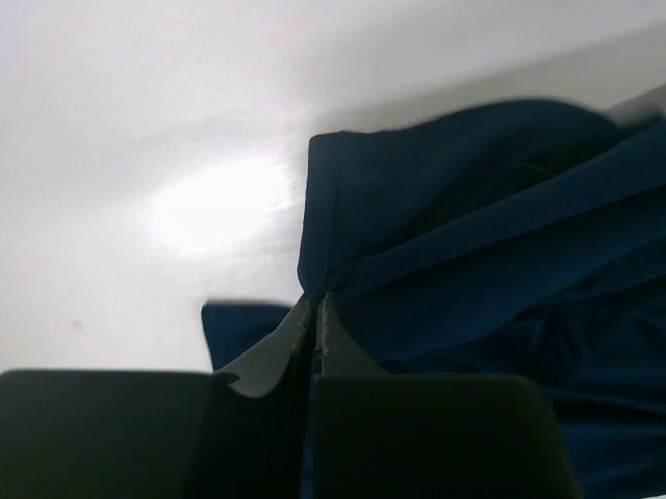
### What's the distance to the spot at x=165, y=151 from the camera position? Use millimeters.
Close to 248 millimeters.

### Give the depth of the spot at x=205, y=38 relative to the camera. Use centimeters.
Around 22.9 centimeters.

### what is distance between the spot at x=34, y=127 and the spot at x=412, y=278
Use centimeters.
That's roughly 24.2 centimeters.

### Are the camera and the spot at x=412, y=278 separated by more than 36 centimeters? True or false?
False.

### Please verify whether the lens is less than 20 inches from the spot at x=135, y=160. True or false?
True.

